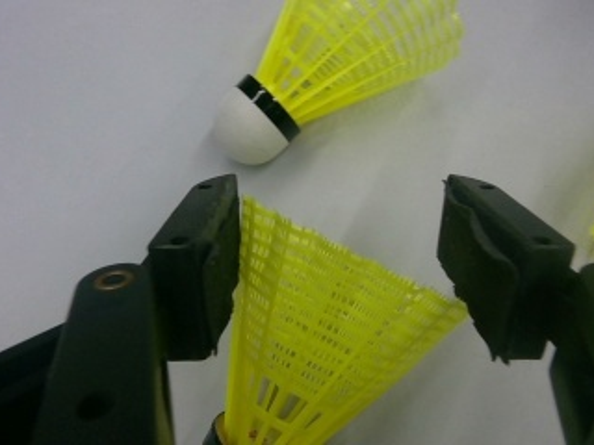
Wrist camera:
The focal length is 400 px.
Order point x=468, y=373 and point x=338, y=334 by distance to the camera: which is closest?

point x=338, y=334

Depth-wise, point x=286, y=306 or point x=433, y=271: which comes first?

point x=286, y=306

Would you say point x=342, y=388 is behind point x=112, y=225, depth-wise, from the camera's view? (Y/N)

N

